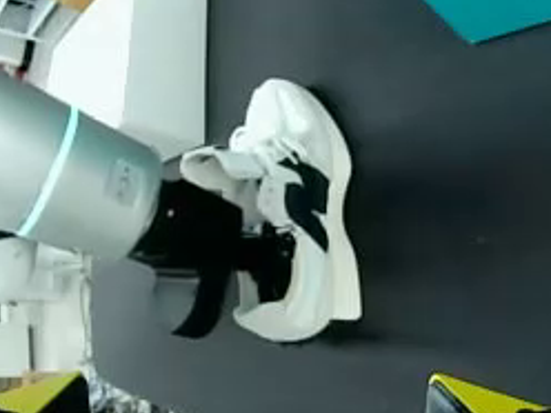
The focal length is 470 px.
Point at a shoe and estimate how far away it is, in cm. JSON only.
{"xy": [285, 165], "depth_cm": 46.4}
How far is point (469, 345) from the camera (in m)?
0.38
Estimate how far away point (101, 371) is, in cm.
87.2
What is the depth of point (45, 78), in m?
4.28
